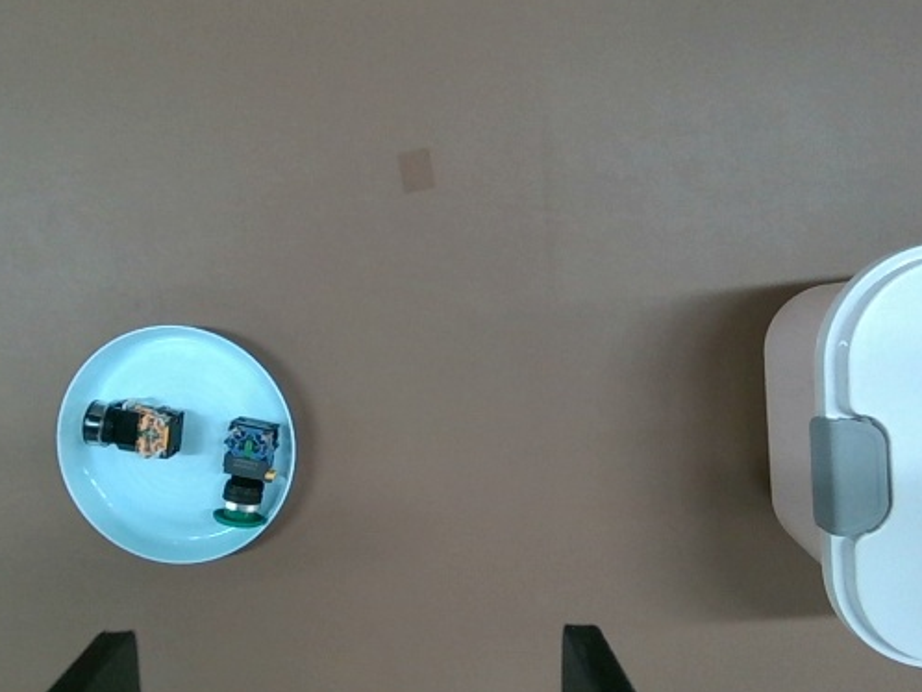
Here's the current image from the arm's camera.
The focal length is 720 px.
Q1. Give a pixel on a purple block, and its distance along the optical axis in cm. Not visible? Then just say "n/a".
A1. n/a

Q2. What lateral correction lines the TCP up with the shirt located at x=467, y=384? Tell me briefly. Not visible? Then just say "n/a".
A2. n/a

